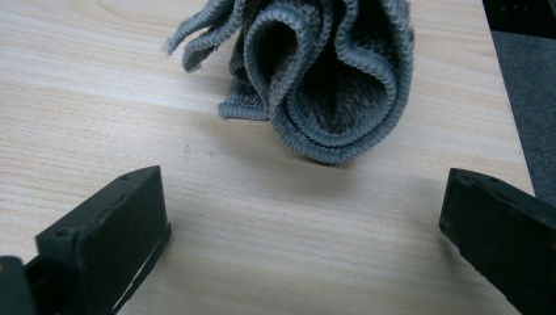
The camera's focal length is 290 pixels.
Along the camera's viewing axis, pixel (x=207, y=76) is 0.13 m out.
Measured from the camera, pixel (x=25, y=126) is 0.11 m away.
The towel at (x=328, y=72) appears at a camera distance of 0.10 m.
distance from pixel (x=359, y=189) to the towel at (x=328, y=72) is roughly 0.04 m
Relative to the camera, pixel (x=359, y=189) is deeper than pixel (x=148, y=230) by 0.04 m.
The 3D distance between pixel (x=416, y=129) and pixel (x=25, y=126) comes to 0.16 m.
